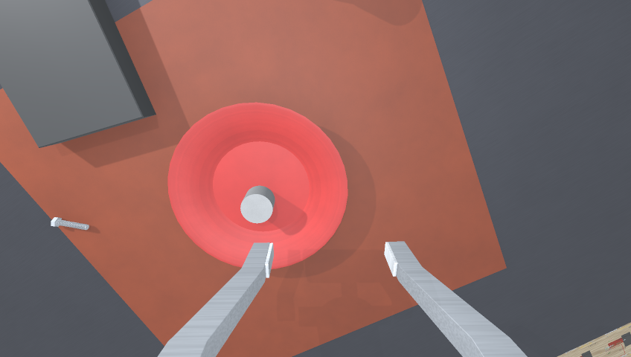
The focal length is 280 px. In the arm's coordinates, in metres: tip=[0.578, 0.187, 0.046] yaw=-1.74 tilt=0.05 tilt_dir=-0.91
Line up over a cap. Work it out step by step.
Cap: at (257, 204)
Going straight down, the gripper lands at: (318, 181)
Error right in the picture ≈ -0.060 m
Error up in the picture ≈ -0.016 m
Picture right, in the arm's axes = (cos(yaw), sin(yaw)) = (cos(-1.74), sin(-1.74)) = (-0.168, -0.986)
Picture up, in the arm's axes = (-sin(yaw), cos(yaw)) = (0.986, -0.168)
Move = error right · picture right + error up · picture up = -0.060 · (-0.168, -0.986) + (-0.016) · (0.986, -0.168) = (-0.006, 0.062) m
Goal = tip + move = (0.578, 0.187) + (-0.006, 0.062) = (0.572, 0.249) m
Length of the move = √((-0.006)² + 0.062²) = 0.062 m
Lined up already (within 0.02 m)? 0.062 ≥ 0.02, so no
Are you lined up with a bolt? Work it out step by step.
Bolt: at (59, 222)
Going straight down, the gripper lands at: (318, 181)
Error right in the picture ≈ -0.272 m
Error up in the picture ≈ -0.041 m
Picture right, in the arm's axes = (cos(yaw), sin(yaw)) = (cos(-1.74), sin(-1.74)) = (-0.168, -0.986)
Picture up, in the arm's axes = (-sin(yaw), cos(yaw)) = (0.986, -0.168)
Move = error right · picture right + error up · picture up = -0.272 · (-0.168, -0.986) + (-0.041) · (0.986, -0.168) = (0.005, 0.275) m
Goal = tip + move = (0.578, 0.187) + (0.005, 0.275) = (0.583, 0.462) m
Length of the move = √(0.005² + 0.275²) = 0.275 m
Lined up (within 0.02 m)? 0.275 ≥ 0.02, so no
